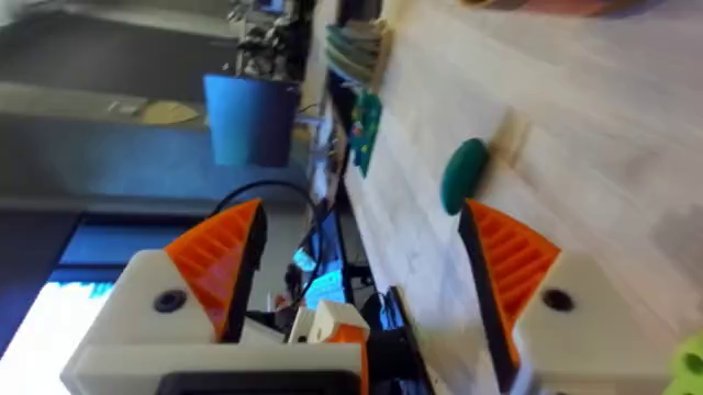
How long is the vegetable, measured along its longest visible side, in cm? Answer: 8.4 cm
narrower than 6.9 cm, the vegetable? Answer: Yes
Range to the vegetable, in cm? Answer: 40.9 cm
